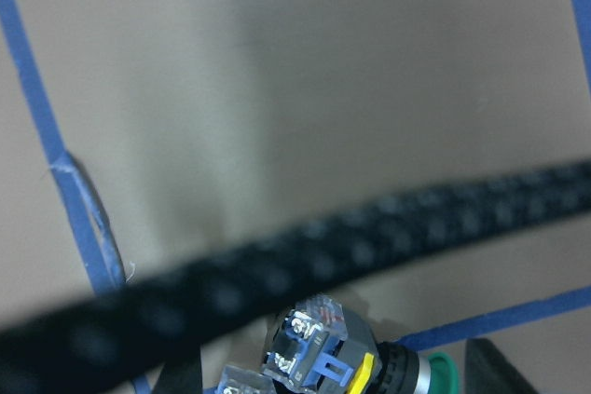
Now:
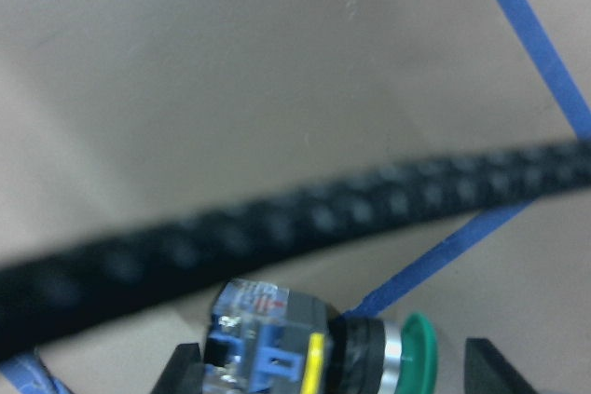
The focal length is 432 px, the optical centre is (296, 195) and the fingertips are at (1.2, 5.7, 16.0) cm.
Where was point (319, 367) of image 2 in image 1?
[365, 381]
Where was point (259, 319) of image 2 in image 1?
[328, 331]
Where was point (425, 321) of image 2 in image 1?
[453, 365]
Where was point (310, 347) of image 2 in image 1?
[363, 364]
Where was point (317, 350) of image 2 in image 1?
[367, 367]
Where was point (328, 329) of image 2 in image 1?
[378, 353]
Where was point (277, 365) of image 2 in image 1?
[330, 370]
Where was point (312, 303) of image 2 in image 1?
[365, 324]
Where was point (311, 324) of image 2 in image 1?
[367, 345]
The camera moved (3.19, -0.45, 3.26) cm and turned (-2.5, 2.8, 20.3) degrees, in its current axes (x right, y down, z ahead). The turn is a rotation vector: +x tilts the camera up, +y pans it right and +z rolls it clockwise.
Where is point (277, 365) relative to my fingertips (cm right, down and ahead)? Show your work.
In image 1: (330, 370)
Lens distortion: small
Without the rotation = (330, 370) rotated by (2.5, -2.8, -20.3) degrees = (363, 329)
Shift in x = 363 - 277 = 86 px
Pixels from centre = 363 - 296 = 67 px
Depth = (focal length * move right - pixels from centre * move ahead) / shift = (432 * 3.19 - 67 * 3.26) / 86 = (1378.08 - 218.42) / 86 = 1159.66 / 86 = 13.5 cm
Right of the camera = (x - centre x) * depth / focal length = (277 - 296) * 13.5 / 432 = -0.6 cm
Down from the camera = (y - centre y) * depth / focal length = (365 - 195) * 13.5 / 432 = 5.3 cm
From the fingertips = (right, down, depth) - fingertips = (-0.6, 5.3, 13.5) - (1.2, 5.7, 16.0) = (-1.8, -0.4, -2.5) cm
Between the fingers? yes
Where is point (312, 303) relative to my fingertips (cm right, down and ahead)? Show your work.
In image 1: (365, 324)
Lens distortion: small
Without the rotation = (365, 324) rotated by (2.5, -2.8, -20.3) degrees = (380, 276)
Shift in x = 380 - 312 = 68 px
Pixels from centre = 380 - 296 = 84 px
Depth = (focal length * move right - pixels from centre * move ahead) / shift = (432 * 3.19 - 84 * 3.26) / 68 = (1378.08 - 273.84) / 68 = 1104.24 / 68 = 16.2 cm
Right of the camera = (x - centre x) * depth / focal length = (312 - 296) * 16.2 / 432 = 0.6 cm
Down from the camera = (y - centre y) * depth / focal length = (303 - 195) * 16.2 / 432 = 4.0 cm
From the fingertips = (right, down, depth) - fingertips = (0.6, 4.0, 16.2) - (1.2, 5.7, 16.0) = (-0.6, -1.7, 0.2) cm
Between the fingers? maybe
